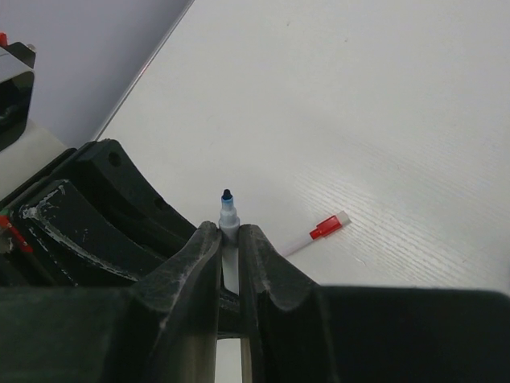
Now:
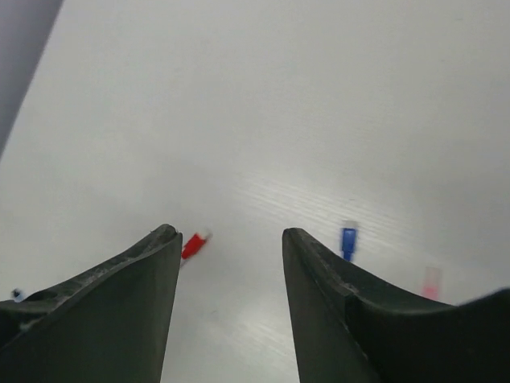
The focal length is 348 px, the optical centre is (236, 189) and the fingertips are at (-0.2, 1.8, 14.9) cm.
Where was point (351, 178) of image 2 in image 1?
out of view
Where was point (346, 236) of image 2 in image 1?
out of view
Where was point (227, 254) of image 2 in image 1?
[362, 247]
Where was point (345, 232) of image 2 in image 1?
out of view
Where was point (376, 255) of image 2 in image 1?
out of view
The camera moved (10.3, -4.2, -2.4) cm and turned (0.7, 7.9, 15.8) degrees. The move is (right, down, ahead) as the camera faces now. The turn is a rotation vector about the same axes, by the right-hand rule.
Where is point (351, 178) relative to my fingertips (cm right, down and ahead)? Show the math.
Match in image 1: out of view, so can't triangulate
Depth: about 35.3 cm
Right of the camera = (x - centre x) * depth / focal length = (351 - 236) * 35.3 / 348 = 11.7 cm
Down from the camera = (y - centre y) * depth / focal length = (178 - 189) * 35.3 / 348 = -1.1 cm
Offset = (right, down, depth) - fingertips = (11.7, -1.1, 35.3) - (-0.2, 1.8, 14.9) = (11.9, -2.9, 20.4) cm
Between the fingers? no
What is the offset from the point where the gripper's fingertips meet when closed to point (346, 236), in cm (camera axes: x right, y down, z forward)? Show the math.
Match in image 1: out of view, so can't triangulate
Depth: about 33.8 cm
Right of the camera = (x - centre x) * depth / focal length = (346 - 236) * 33.8 / 348 = 10.7 cm
Down from the camera = (y - centre y) * depth / focal length = (236 - 189) * 33.8 / 348 = 4.6 cm
Offset = (right, down, depth) - fingertips = (10.7, 4.6, 33.8) - (-0.2, 1.8, 14.9) = (10.9, 2.8, 18.9) cm
Between the fingers? no
